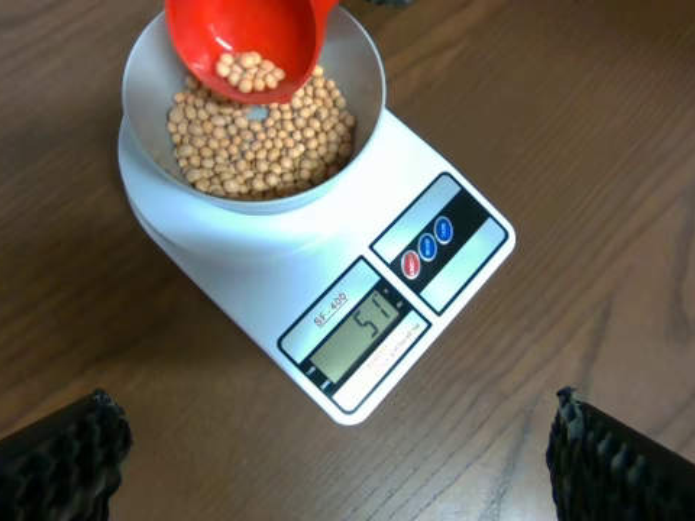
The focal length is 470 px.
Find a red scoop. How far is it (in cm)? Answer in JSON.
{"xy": [275, 28], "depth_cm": 20.0}
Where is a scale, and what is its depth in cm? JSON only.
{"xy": [343, 277], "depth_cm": 25.8}
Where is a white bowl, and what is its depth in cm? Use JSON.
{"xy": [349, 58], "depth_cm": 24.0}
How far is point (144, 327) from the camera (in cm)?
26.3
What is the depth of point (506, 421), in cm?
26.4
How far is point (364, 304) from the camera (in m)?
0.257
